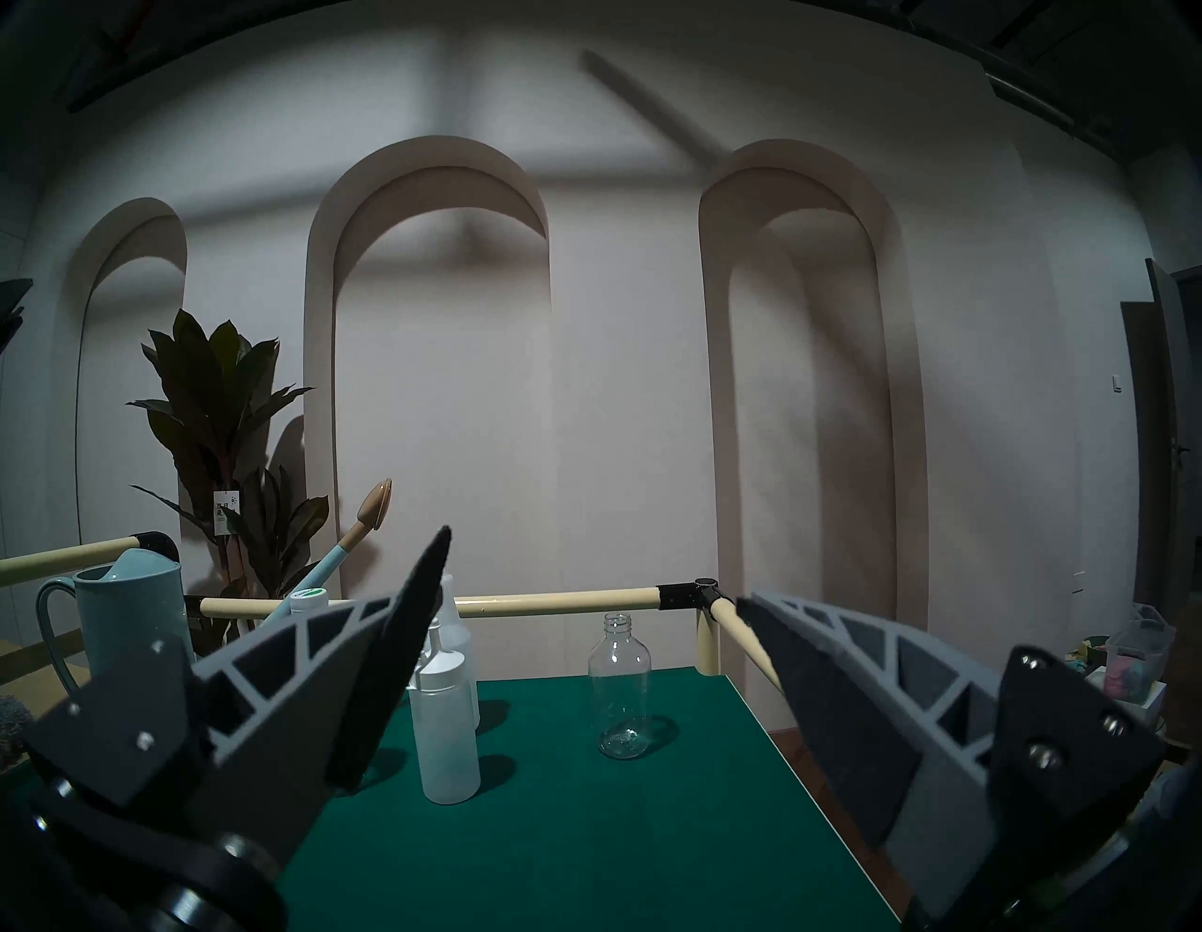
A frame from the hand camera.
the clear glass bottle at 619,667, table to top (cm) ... 11.9
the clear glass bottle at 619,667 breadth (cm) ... 5.4
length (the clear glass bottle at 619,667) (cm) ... 14.3
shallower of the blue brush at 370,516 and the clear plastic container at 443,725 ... clear plastic container
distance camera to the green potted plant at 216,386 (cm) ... 110.8
